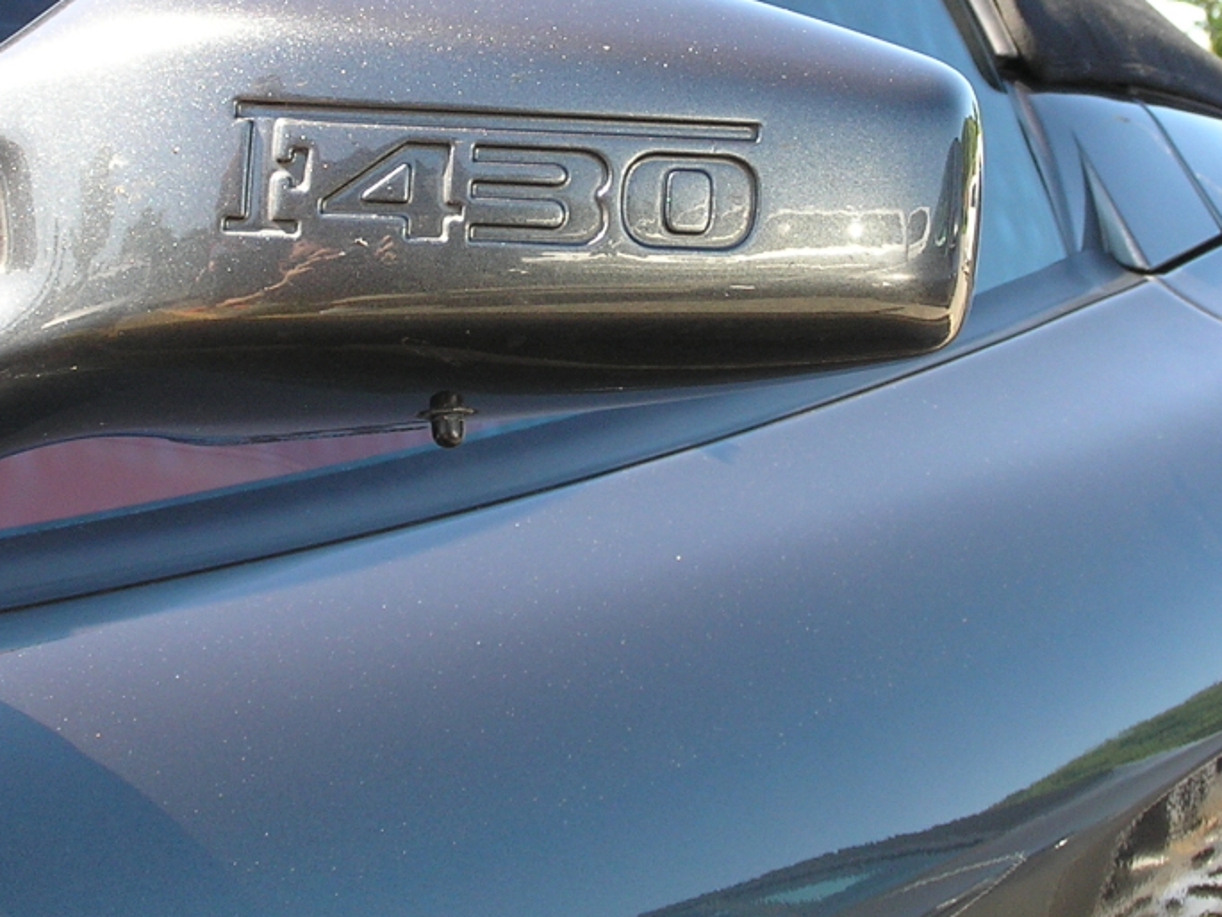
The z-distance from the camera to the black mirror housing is 21.7 inches.
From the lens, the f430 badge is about 22.2 inches away.
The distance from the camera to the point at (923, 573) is 31.3 inches.
